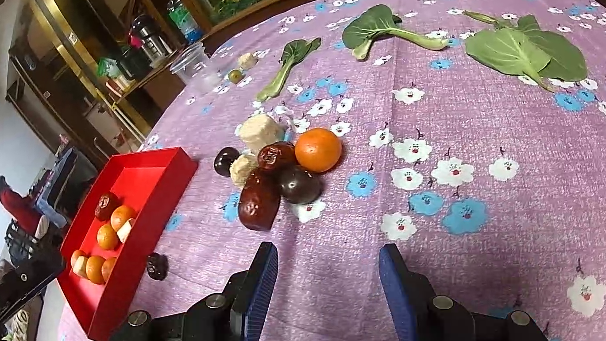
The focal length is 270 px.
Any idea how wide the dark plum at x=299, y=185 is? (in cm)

3.1 centimeters

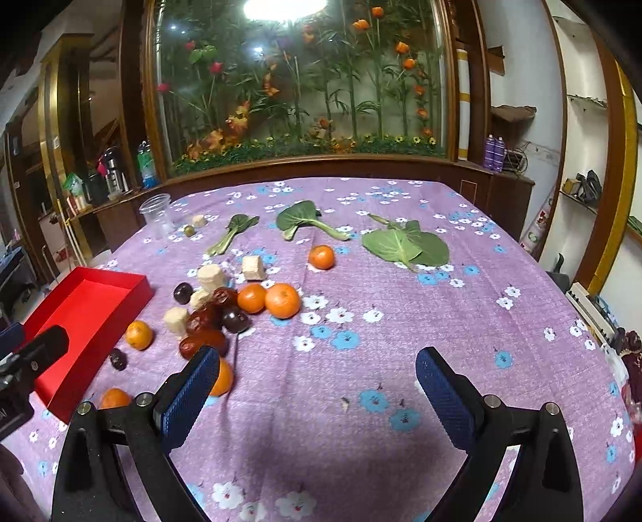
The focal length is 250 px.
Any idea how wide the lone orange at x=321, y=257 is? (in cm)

3.6 centimeters

